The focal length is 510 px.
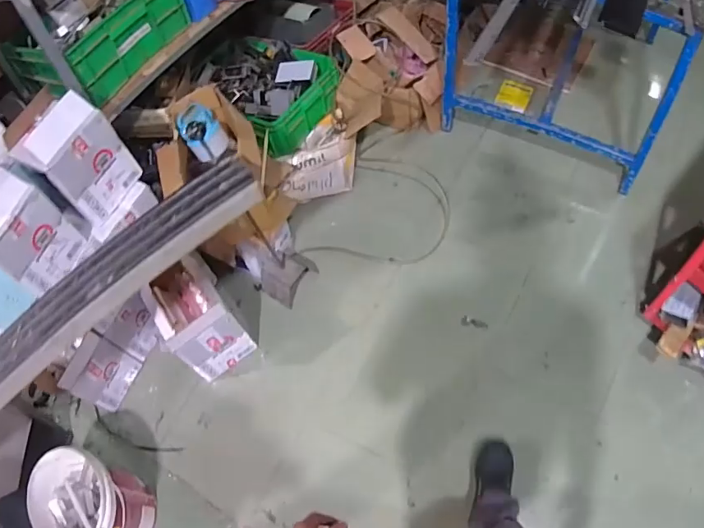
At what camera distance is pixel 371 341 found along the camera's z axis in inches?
65.19

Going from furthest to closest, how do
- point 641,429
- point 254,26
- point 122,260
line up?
1. point 254,26
2. point 641,429
3. point 122,260

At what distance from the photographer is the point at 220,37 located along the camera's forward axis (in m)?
2.110

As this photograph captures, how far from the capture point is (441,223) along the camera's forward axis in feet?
5.982

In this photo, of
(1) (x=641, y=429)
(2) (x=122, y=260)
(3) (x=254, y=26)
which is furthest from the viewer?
(3) (x=254, y=26)

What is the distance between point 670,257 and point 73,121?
192.6 cm

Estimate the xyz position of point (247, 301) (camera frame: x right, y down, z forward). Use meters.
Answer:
(-0.373, 0.128, 1.772)

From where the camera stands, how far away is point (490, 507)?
3.516 ft

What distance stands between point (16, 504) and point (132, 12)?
1.604m

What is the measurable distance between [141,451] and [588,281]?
164.4 centimetres

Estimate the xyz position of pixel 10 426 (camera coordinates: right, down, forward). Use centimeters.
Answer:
(-100.6, 43.3, 116.6)

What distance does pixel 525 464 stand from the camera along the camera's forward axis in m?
1.363

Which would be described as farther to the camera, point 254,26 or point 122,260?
point 254,26

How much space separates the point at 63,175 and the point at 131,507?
93.7 centimetres

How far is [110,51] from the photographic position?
4.010 ft

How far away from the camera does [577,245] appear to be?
1.695 meters

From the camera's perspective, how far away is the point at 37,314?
77.8 cm

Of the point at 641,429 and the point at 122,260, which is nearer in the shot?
the point at 122,260

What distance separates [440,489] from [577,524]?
17.26 inches

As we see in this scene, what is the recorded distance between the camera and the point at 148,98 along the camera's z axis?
1679 mm

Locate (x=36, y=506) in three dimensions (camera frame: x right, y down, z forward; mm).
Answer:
(-939, 662, 1131)

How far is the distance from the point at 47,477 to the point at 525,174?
197.6cm
